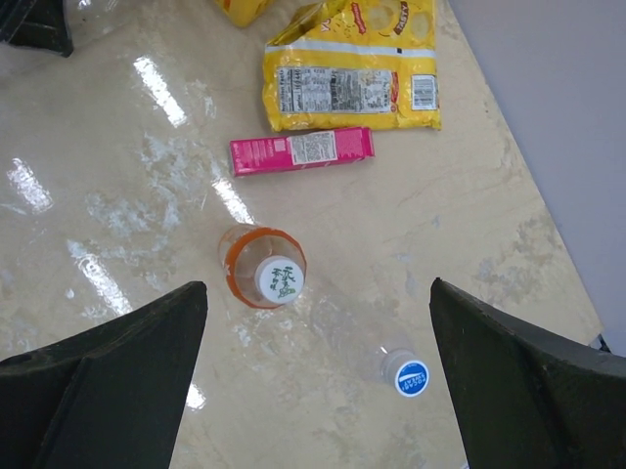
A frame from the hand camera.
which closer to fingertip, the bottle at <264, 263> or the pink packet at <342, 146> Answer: the bottle
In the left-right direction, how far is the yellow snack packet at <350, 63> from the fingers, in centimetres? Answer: right 3.6 centimetres
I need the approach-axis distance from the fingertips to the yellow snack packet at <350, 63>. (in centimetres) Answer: 36.4 centimetres
